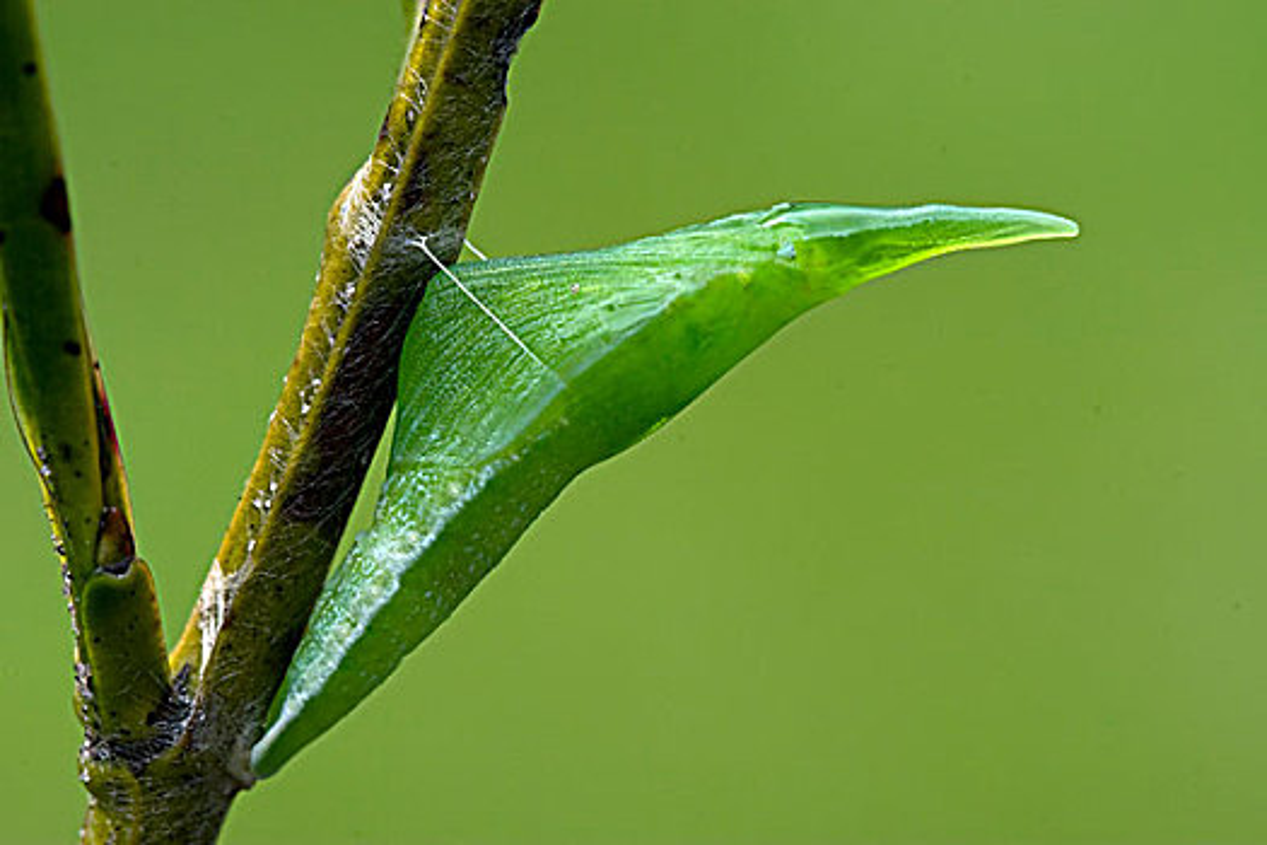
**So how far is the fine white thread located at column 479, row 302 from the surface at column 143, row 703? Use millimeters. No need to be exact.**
12

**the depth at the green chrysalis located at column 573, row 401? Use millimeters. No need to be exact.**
49

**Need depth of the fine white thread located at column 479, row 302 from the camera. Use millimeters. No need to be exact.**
49

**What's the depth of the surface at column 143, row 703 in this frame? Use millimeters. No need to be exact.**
47

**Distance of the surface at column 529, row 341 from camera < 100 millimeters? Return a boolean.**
True

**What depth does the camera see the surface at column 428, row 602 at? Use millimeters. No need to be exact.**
50

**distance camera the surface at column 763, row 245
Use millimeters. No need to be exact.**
50

